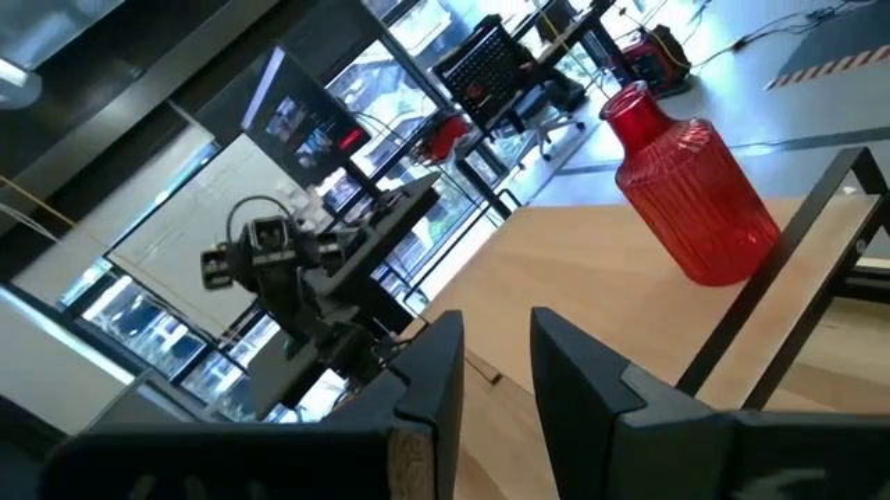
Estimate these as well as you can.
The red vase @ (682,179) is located 18 cm from the end effector's fingertips.
